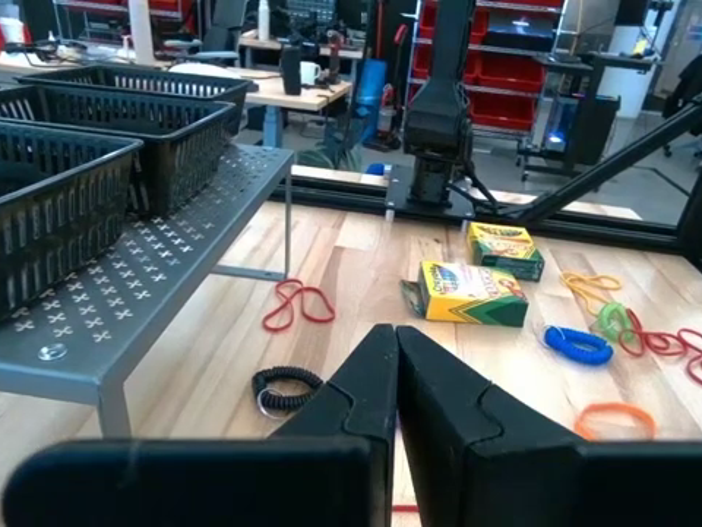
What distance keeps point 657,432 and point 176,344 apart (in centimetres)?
38.6

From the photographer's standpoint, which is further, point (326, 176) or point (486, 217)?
point (326, 176)

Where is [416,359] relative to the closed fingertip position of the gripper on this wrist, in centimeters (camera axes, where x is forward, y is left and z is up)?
(-2.4, -0.1, 0.3)

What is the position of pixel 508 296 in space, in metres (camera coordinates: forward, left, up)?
(0.459, -0.153, -0.032)

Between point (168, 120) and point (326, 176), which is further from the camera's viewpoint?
point (326, 176)

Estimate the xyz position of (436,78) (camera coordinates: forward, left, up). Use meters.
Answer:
(0.594, -0.107, 0.232)

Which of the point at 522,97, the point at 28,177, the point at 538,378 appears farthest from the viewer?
the point at 522,97

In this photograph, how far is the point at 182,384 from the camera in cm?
35.9

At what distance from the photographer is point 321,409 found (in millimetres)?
67

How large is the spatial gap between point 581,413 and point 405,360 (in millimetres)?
337

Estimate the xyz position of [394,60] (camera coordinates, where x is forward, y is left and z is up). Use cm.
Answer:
(348.5, -31.7, 148.8)

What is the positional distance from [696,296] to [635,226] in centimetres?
16.2

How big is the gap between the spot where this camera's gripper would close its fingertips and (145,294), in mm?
149

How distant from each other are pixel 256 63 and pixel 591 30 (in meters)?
2.366

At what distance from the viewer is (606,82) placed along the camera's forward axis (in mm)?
3557

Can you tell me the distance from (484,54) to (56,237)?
3.725 m

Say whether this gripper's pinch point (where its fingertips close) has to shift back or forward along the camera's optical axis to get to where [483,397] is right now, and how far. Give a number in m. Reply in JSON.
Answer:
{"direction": "back", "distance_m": 0.040}

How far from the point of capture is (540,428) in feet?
0.198

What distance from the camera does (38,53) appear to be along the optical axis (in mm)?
2136

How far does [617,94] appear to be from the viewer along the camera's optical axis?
353.1 centimetres

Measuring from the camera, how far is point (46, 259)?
196mm

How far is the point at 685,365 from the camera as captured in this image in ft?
1.412

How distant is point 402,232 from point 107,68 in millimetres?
384

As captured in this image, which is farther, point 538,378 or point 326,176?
point 326,176

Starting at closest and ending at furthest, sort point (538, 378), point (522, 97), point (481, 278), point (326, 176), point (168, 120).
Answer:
point (168, 120) < point (538, 378) < point (481, 278) < point (326, 176) < point (522, 97)

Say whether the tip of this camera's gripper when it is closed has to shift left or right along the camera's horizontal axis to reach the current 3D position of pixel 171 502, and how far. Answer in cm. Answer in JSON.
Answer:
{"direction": "left", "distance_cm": 2.4}

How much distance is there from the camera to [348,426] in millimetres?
62
